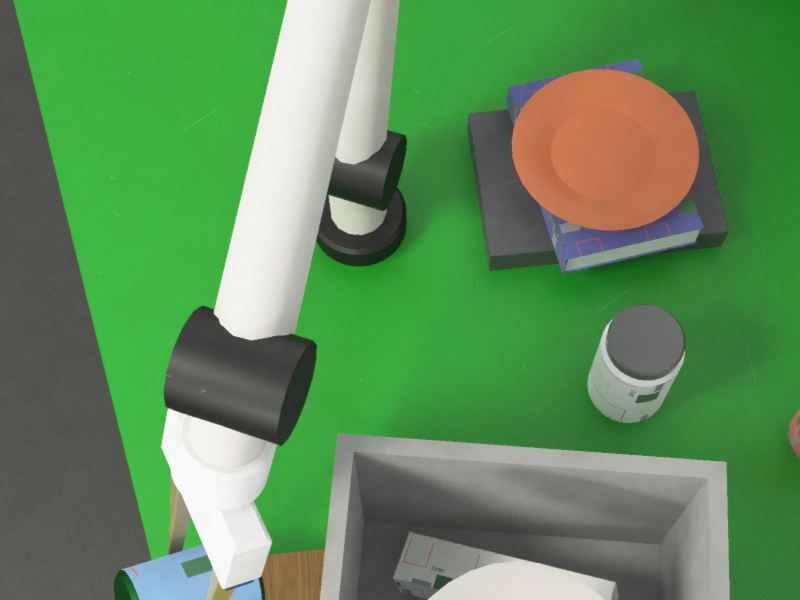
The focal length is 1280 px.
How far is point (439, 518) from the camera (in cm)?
114.9
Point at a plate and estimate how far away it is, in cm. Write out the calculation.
Position in the image: (605, 149)
Edge pixels: (512, 149), (698, 149)
Apparent size = 698 − 512 = 186 px
True size ≈ 18.2 cm
Distance = focal length × true size / apparent size = 1280 × 18.2 / 186 = 125.2 cm
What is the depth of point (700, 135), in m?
1.312
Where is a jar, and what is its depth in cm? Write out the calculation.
Position in the image: (636, 363)
Edge pixels: (599, 344), (672, 381)
Apparent size = √((672 − 599)² + (381 − 344)²) = 82 px
True size ≈ 7.2 cm
Distance = focal length × true size / apparent size = 1280 × 7.2 / 82 = 112.4 cm
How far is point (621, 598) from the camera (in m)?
1.151
